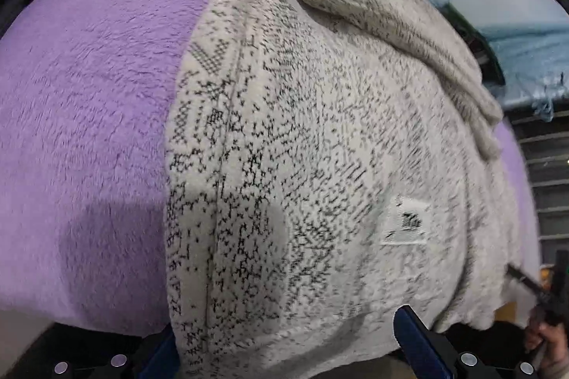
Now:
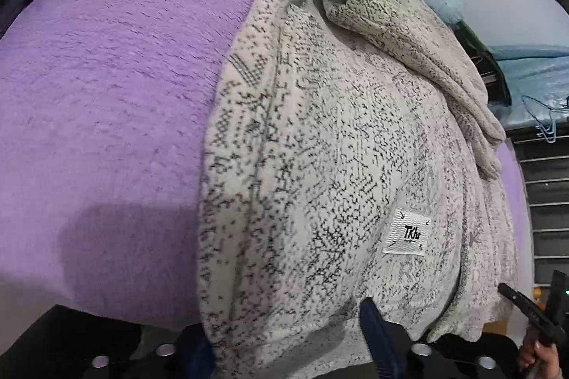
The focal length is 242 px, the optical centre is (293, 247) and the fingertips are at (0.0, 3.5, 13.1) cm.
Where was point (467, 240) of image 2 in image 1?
[472, 225]
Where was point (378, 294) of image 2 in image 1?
[378, 289]
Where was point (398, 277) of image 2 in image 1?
[399, 269]
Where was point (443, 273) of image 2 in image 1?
[449, 261]
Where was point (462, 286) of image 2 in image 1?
[469, 273]
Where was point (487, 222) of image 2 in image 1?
[491, 205]
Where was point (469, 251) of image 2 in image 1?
[474, 237]
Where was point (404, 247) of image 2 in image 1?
[403, 237]
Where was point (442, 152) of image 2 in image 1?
[439, 132]
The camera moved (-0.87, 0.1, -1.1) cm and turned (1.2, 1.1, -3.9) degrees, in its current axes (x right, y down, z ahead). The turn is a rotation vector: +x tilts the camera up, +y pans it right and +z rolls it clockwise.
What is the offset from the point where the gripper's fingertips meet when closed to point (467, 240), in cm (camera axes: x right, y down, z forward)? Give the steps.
In image 1: (472, 225)
Lens distortion: too large to triangulate
Estimated depth ≈ 20.1 cm
Right of the camera ≈ 17.8 cm
Down from the camera ≈ -0.7 cm
Offset = (right, down, depth) - fingertips = (17.8, -0.7, 20.1) - (0.0, 3.5, 13.1) = (17.8, -4.2, 7.0) cm
Would the fingertips close on that exact spot? no
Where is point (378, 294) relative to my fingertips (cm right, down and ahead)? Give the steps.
In image 1: (378, 289)
Lens distortion: small
With the camera's turn undone = (378, 289) rotated by (-1.2, -1.1, 3.9) degrees = (370, 299)
Parallax in x = 370 - 378 = -8 px, too small to triangulate
Estimated depth ≈ 14.0 cm
Right of the camera ≈ 5.2 cm
Down from the camera ≈ 2.9 cm
Offset = (right, down, depth) - fingertips = (5.2, 2.9, 14.0) - (0.0, 3.5, 13.1) = (5.2, -0.6, 0.9) cm
Would the fingertips close on that exact spot? no
